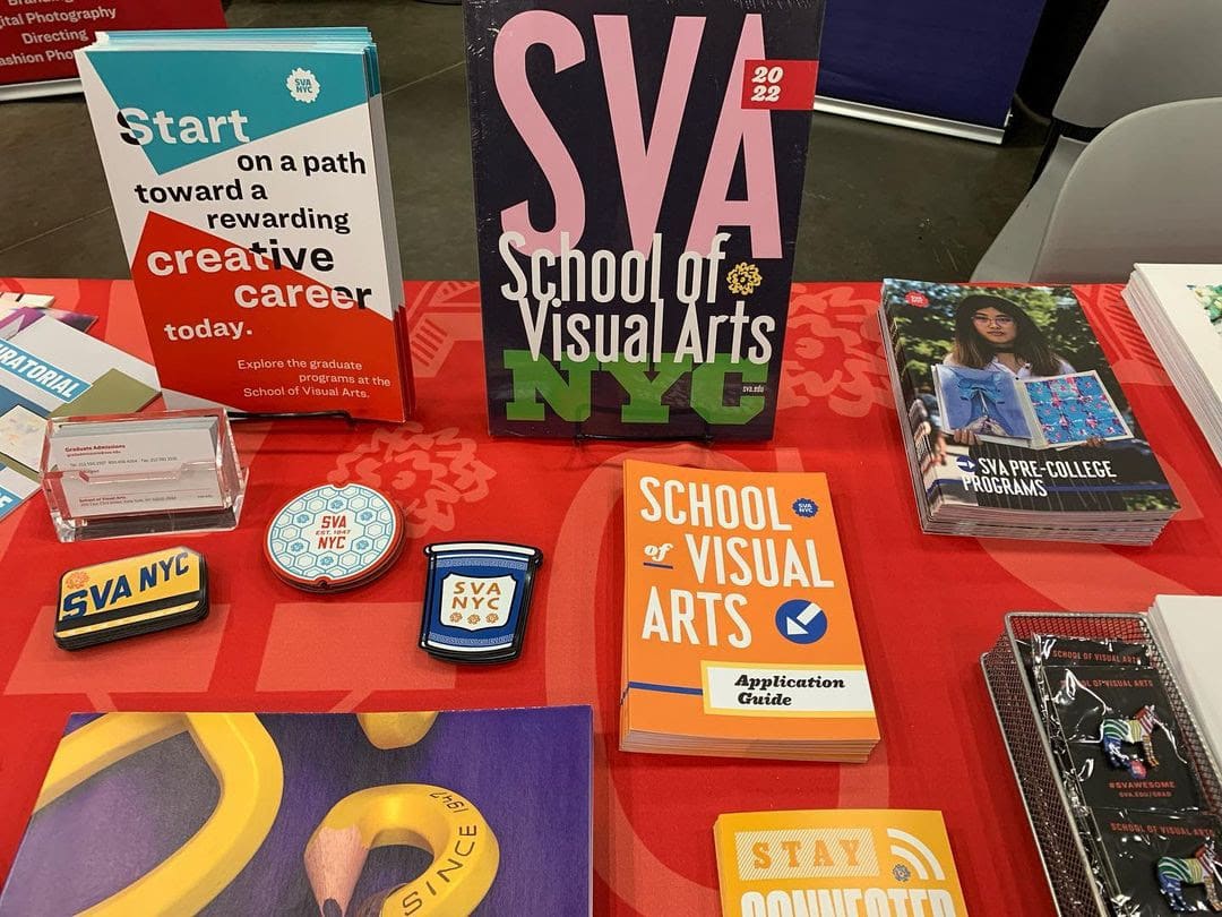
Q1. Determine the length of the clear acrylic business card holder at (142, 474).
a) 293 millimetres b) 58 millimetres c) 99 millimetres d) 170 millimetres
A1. c

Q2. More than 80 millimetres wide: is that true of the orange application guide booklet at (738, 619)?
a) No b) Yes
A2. b

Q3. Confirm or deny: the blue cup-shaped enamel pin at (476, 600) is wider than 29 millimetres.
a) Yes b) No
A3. a

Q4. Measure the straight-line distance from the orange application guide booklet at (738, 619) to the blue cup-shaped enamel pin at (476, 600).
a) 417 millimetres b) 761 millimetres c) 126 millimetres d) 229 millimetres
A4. c

